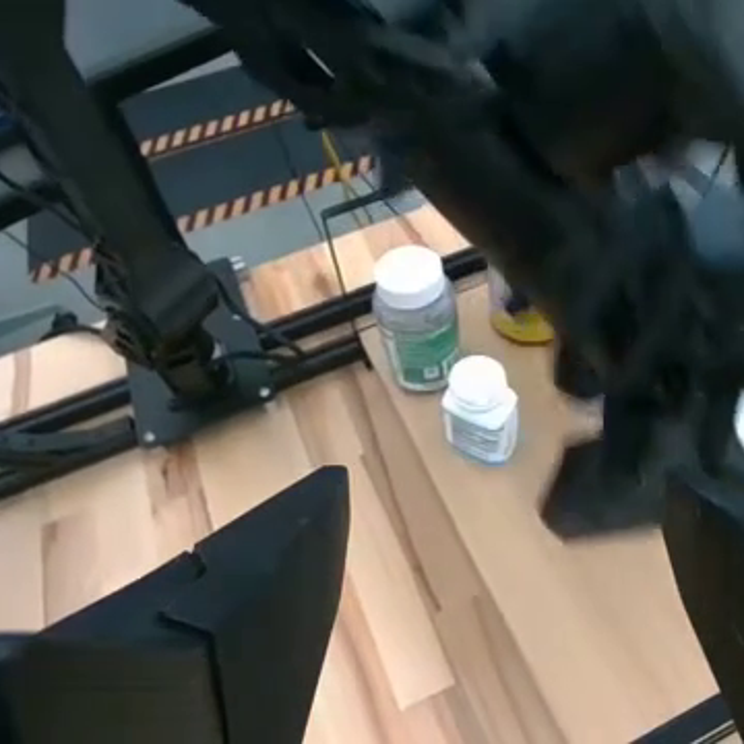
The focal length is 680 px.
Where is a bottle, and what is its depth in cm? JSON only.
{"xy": [480, 401], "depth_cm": 46.1}
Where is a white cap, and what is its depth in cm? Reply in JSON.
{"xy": [406, 275], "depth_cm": 49.3}
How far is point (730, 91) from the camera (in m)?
0.169
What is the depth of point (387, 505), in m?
0.558
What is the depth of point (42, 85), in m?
0.374
